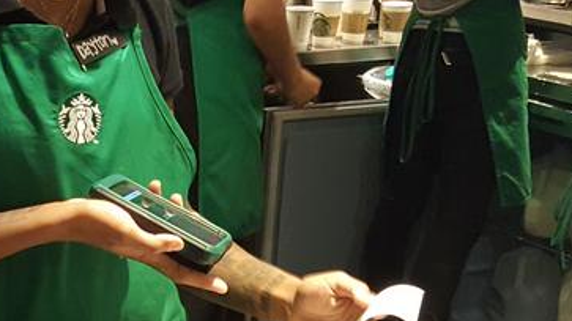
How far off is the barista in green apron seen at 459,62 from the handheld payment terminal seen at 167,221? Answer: 208.5 centimeters
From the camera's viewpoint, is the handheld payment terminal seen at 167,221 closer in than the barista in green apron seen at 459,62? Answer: yep
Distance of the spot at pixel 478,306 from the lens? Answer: 444.6 centimeters
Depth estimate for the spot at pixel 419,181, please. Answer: 409.0 centimeters
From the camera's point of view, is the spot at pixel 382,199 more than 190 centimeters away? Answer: yep
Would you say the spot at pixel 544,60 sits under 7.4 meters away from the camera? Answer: yep
